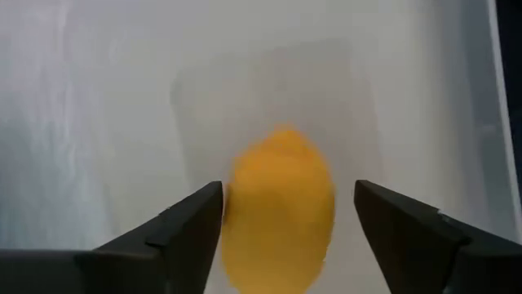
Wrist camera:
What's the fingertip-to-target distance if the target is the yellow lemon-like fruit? Around 1.3 centimeters
